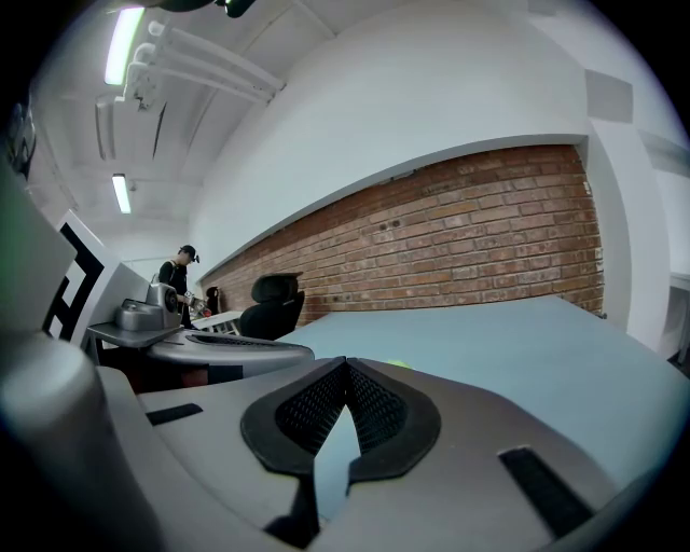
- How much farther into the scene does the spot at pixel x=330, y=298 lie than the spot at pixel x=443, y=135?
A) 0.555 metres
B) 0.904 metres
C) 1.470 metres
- A
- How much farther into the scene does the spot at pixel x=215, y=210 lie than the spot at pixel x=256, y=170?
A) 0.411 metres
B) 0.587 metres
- B
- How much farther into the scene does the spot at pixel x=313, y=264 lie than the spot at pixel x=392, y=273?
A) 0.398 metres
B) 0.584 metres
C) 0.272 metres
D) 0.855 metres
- C
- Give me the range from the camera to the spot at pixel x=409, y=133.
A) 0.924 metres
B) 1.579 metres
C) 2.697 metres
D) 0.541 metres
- D
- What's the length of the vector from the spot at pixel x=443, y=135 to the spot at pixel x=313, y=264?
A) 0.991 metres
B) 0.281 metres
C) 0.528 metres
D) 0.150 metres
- A
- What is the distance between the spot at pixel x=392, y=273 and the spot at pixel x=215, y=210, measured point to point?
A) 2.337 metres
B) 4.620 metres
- A
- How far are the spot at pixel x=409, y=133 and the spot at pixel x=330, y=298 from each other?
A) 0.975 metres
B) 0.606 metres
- A
